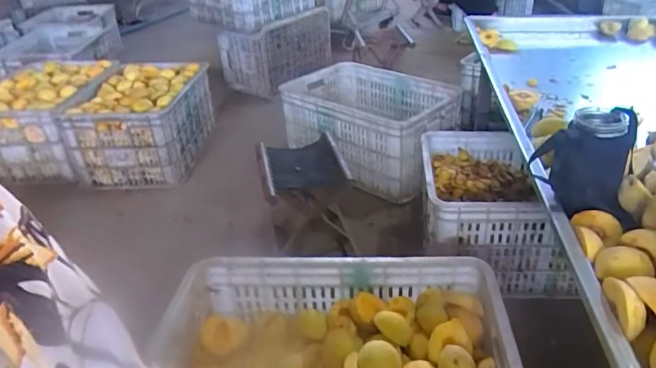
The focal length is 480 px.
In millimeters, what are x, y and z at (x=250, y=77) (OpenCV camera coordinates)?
(-338, -472, 2121)

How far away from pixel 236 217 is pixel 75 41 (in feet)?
4.85

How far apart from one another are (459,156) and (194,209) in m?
0.85

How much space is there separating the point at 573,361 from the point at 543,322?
16.2 cm

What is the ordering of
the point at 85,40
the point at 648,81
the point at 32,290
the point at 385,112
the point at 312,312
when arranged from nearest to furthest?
the point at 32,290, the point at 312,312, the point at 648,81, the point at 385,112, the point at 85,40

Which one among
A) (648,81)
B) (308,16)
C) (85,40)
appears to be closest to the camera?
(648,81)

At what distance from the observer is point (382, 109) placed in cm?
176.3

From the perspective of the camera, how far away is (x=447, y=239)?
1.06 m

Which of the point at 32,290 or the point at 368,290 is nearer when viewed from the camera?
the point at 32,290

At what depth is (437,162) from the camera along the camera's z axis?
124.4cm

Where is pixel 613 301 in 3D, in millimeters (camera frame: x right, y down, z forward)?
(300, 124, 485)

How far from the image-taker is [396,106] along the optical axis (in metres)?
1.72

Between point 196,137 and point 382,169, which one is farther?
point 196,137

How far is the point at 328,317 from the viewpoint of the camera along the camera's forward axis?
878 mm

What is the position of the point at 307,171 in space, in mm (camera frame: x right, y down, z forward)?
(-49, -32, 1179)

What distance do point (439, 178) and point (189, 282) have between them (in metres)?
0.63

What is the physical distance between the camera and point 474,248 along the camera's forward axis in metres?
1.06

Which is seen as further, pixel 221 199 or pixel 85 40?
pixel 85 40

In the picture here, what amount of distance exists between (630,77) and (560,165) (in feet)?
2.74

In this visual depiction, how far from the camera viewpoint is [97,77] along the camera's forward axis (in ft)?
5.86

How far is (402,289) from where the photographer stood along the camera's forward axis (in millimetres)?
874

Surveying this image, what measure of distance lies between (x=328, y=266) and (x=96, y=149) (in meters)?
1.04

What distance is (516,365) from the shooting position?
2.165ft
